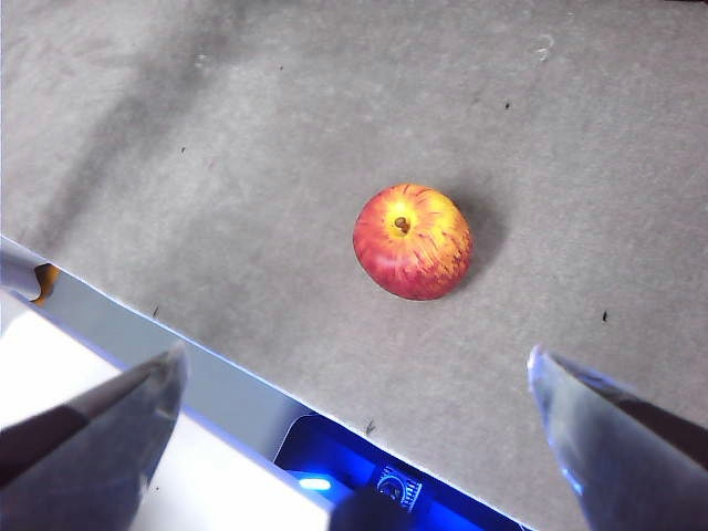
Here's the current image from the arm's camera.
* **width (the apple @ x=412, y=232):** 8 cm
